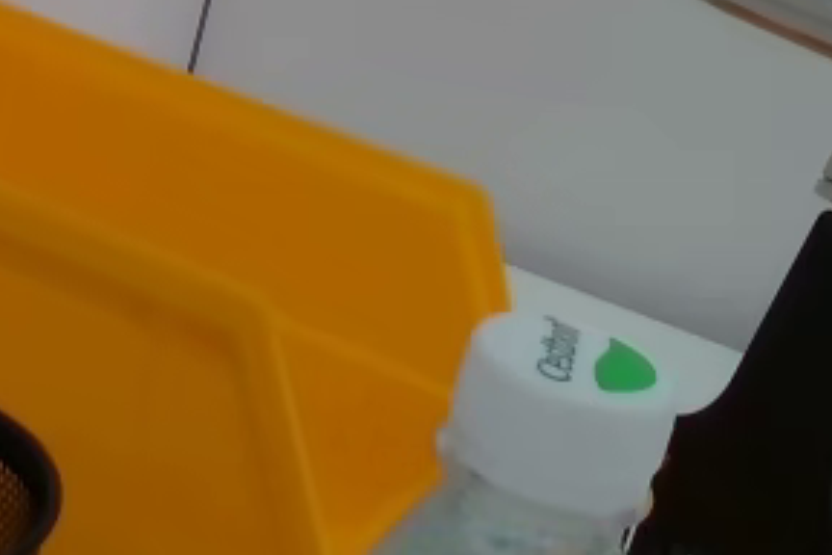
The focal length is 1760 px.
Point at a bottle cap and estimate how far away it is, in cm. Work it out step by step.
Position in the image: (564, 409)
Opposite edges: (460, 381), (663, 448)
Size in pixels = sqrt((663 - 460)^2 + (448 - 381)^2) = 214 px
True size ≈ 3.0 cm
Depth = focal length * true size / size in pixels = 1760 * 3.0 / 214 = 24.7 cm
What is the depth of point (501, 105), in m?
0.869
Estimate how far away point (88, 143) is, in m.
0.559
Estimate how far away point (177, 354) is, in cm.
40.8
